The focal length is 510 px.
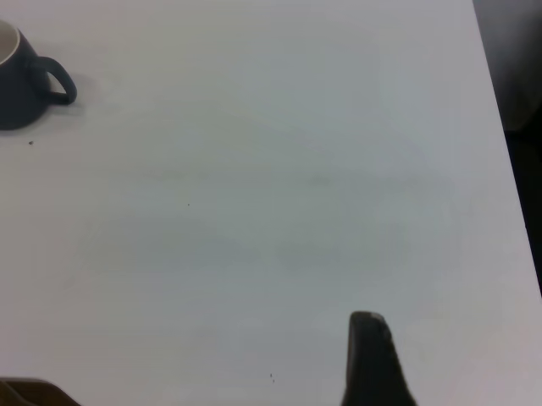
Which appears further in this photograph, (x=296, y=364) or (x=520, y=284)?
(x=520, y=284)

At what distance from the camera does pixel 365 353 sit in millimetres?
102

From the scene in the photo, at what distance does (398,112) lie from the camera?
1.947 feet

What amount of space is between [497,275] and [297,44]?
0.356m

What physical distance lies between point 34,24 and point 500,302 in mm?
624

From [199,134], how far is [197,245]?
13.6 centimetres

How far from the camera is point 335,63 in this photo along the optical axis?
2.065ft

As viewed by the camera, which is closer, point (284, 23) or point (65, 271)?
point (65, 271)

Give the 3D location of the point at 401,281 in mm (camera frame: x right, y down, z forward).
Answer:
(129, 71, 494)

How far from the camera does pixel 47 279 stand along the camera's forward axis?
488 mm

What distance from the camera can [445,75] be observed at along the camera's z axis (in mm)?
622

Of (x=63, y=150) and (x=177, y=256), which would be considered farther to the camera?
(x=63, y=150)

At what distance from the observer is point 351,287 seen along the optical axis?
49.0cm

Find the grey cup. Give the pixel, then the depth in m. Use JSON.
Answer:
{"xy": [24, 79], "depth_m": 0.527}

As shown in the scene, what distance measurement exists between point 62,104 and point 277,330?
353 millimetres

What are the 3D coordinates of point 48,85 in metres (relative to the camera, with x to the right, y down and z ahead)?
(-0.238, -0.134, 0.569)

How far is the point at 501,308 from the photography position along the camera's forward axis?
48.2 cm

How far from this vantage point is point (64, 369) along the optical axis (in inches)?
17.66
